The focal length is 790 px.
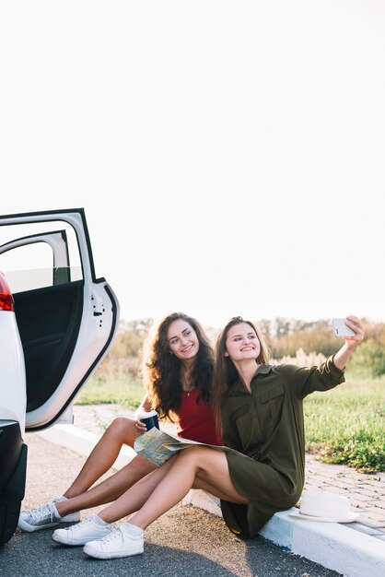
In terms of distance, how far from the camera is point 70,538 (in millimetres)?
4047

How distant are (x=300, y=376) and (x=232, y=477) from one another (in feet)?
2.02

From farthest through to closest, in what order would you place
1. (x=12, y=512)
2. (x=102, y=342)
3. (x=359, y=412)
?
(x=359, y=412), (x=102, y=342), (x=12, y=512)

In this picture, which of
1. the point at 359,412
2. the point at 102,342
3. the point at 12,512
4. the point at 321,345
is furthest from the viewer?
the point at 321,345

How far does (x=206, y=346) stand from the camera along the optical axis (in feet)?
15.3

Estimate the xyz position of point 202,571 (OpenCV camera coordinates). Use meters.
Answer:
(0.05, 1.33, 3.71)

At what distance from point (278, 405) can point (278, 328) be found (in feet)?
41.8

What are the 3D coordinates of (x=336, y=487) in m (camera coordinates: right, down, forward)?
(0.92, 1.27, 5.04)

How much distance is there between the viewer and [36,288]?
4.75m

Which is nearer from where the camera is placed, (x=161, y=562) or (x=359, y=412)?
(x=161, y=562)

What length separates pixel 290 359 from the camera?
1366cm

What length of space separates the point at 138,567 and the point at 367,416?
163 inches

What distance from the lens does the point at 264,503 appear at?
4070 millimetres

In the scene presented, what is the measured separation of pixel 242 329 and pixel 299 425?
0.60 metres

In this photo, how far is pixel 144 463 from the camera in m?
4.35

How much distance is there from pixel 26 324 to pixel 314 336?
1161cm

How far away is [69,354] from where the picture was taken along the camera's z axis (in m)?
4.58

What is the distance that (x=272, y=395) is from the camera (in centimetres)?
411

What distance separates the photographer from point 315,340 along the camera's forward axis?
15.7m

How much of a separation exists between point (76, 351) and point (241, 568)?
155 centimetres

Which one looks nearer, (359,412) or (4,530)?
(4,530)

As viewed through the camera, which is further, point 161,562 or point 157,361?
point 157,361

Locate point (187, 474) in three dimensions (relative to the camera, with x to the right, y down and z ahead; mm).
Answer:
(-25, 921, 3920)
